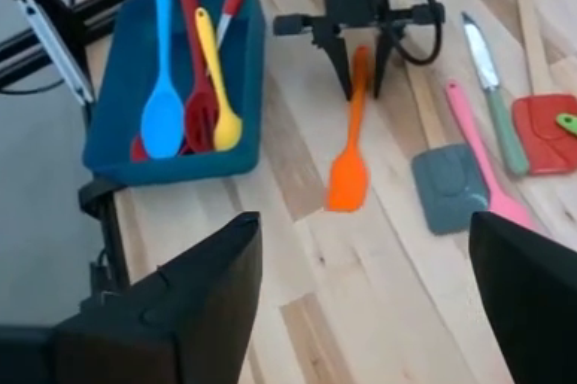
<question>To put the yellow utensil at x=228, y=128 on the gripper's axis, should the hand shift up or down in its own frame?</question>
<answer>Down.</answer>
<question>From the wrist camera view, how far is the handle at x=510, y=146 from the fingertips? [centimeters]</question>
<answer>40.1 cm.</answer>
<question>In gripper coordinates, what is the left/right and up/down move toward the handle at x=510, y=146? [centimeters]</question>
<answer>17.1 cm right, 10.9 cm down.</answer>
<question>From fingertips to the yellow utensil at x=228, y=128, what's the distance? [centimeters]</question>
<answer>45.0 cm.</answer>
